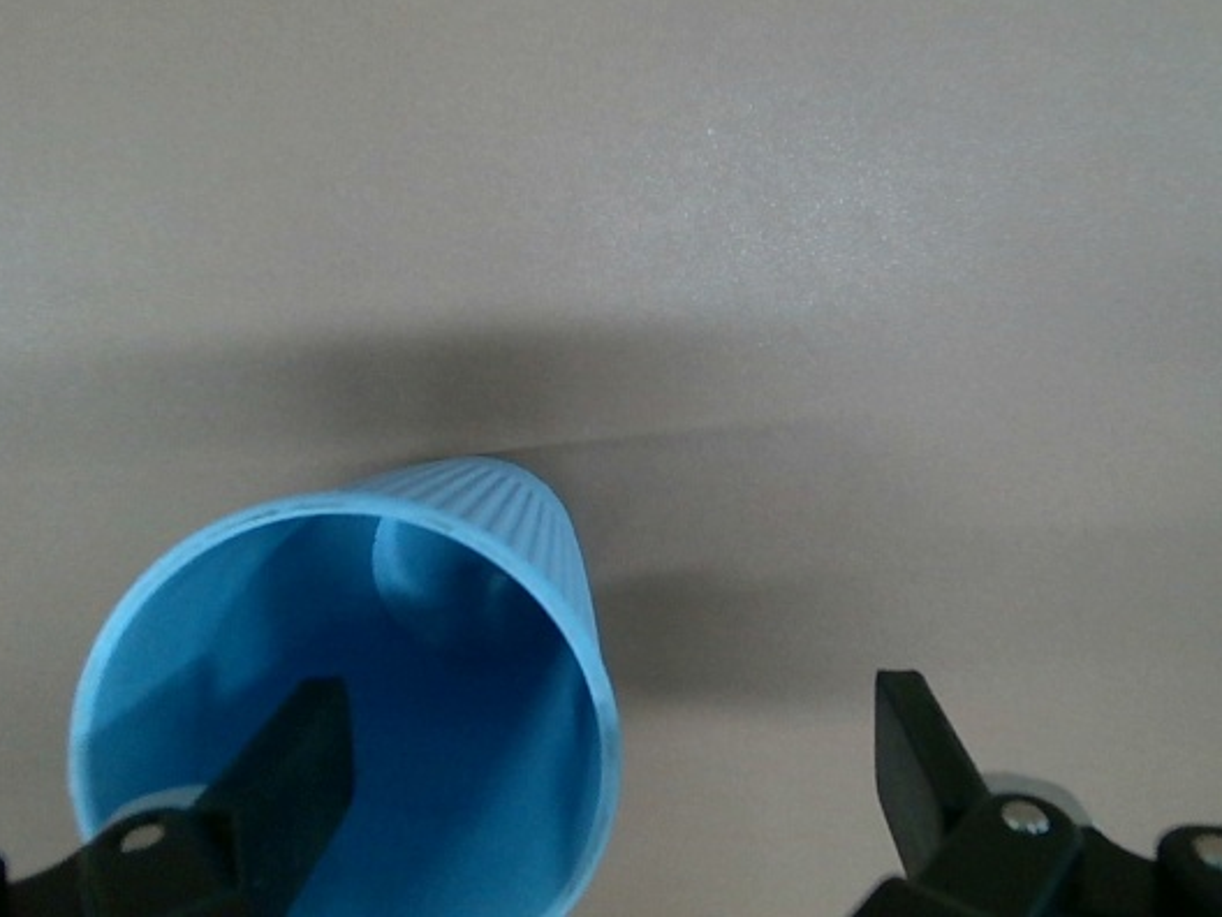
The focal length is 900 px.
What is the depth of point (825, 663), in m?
0.24
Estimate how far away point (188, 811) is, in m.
0.11
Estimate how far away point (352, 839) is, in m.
0.17
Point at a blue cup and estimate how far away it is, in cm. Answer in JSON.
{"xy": [427, 582], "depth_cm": 23.0}
